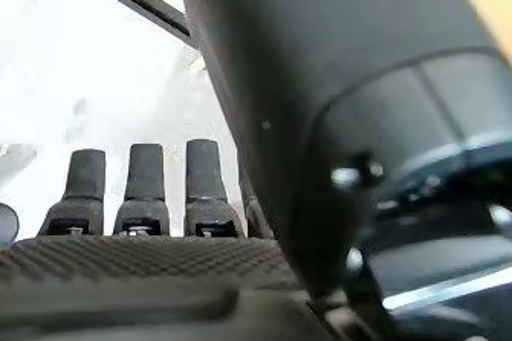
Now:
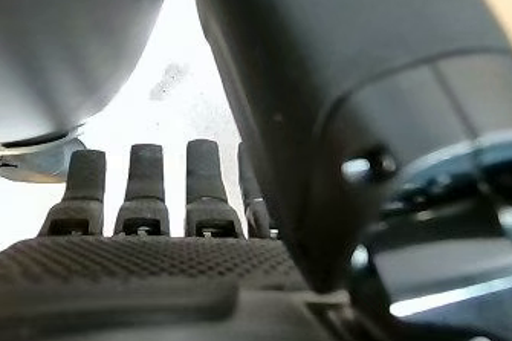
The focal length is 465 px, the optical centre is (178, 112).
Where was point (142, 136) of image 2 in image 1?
hidden
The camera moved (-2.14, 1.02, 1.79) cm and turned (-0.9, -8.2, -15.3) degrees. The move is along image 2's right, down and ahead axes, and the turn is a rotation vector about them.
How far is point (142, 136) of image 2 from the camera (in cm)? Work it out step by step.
Match in image 1: hidden, so can't triangulate
Depth ≈ 61.1 cm
